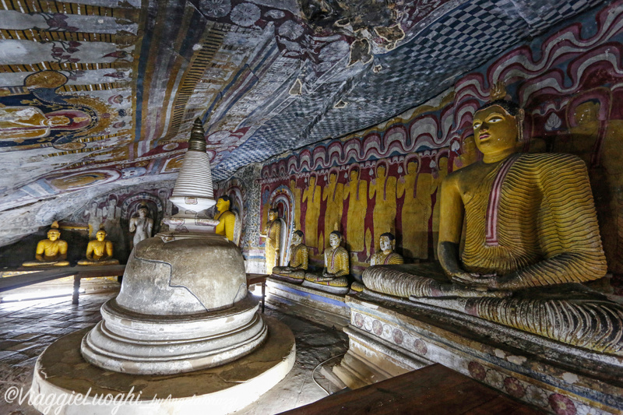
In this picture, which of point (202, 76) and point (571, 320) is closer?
point (571, 320)

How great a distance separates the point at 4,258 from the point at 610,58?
1287cm

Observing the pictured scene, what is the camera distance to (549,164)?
7.41 feet

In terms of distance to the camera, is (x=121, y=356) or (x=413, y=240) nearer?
(x=121, y=356)

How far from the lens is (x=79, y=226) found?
30.6 ft

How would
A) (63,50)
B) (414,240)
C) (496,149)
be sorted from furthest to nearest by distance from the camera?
(414,240), (496,149), (63,50)

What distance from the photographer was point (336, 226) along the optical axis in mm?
5566

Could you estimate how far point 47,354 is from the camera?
2.65m

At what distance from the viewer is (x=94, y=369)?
248cm

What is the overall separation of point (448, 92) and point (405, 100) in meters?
0.58

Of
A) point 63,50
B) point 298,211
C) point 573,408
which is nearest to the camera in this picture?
point 573,408

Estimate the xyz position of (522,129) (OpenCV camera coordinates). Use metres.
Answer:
(1.99, -0.73, 2.64)

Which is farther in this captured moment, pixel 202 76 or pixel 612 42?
pixel 202 76

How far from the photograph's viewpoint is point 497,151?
273cm

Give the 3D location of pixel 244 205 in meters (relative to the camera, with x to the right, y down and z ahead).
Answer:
(-2.10, -0.05, 8.80)

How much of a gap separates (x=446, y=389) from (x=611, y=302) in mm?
1086

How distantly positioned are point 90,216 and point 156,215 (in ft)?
6.53

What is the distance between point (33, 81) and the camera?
239cm

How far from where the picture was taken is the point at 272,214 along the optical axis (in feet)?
23.0

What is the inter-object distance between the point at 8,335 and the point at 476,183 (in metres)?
6.08

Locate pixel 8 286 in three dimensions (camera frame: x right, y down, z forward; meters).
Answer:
(-3.64, 0.96, 3.37)

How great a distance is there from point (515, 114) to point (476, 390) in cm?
243

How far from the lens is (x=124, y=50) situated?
2424mm
